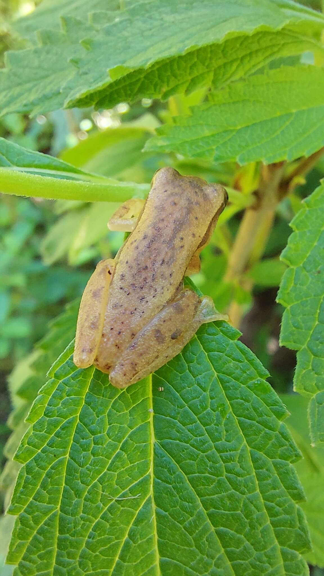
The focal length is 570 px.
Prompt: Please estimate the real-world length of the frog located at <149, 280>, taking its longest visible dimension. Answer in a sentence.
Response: The estimate for the length of the frog located at <149, 280> is 2.6 centimeters.

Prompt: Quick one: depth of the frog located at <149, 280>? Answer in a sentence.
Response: The camera is separated from the frog located at <149, 280> by 6.7 centimeters.

